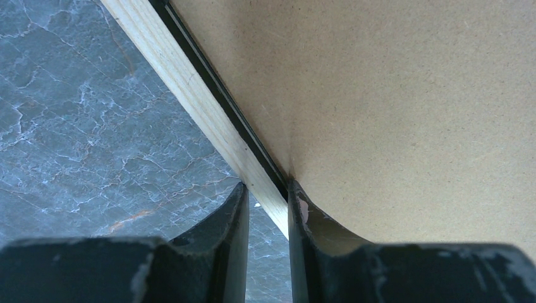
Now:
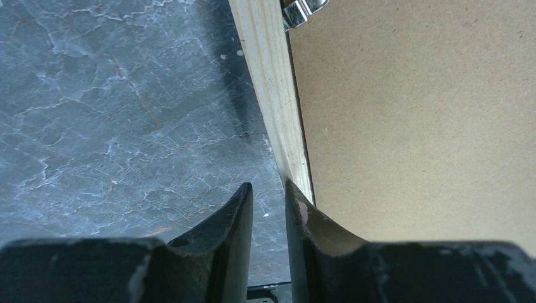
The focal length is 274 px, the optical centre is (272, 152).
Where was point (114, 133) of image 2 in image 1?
[86, 75]
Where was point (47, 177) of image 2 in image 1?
[22, 130]
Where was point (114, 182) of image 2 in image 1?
[90, 143]
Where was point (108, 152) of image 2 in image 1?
[81, 101]
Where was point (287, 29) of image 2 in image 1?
out of view
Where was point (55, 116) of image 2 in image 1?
[24, 48]
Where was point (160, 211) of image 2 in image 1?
[140, 188]
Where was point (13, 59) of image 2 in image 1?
out of view
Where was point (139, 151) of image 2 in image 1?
[113, 102]
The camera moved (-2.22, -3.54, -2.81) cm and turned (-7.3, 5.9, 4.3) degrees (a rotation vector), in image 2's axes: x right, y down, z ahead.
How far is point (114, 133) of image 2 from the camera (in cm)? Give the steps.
Same point in image 1: (86, 75)
Lens distortion: small
With the camera's turn undone = (86, 75) rotated by (7.3, -5.9, -4.3) degrees = (24, 45)
Disparity in x = 24 - 114 = -90 px
Pixels from centre = 24 - 272 = -248 px
Depth = (focal length · move right - pixels from centre · move ahead) / disparity = (274 · (-2.22) - (-248) · (-2.81)) / (-90) = (-608.28 - 696.88) / (-90) = -1305.16 / (-90) = 14.5 cm
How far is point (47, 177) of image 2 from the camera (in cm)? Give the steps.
Same point in image 1: (22, 130)
Lens distortion: small
With the camera's turn undone = (22, 130) rotated by (7.3, -5.9, -4.3) degrees = (-42, 112)
Disparity in x = -42 - 47 = -89 px
Pixels from centre = -42 - 272 = -314 px
Depth = (focal length · move right - pixels from centre · move ahead) / disparity = (274 · (-2.22) - (-314) · (-2.81)) / (-89) = (-608.28 - 882.34) / (-89) = -1490.62 / (-89) = 16.7 cm
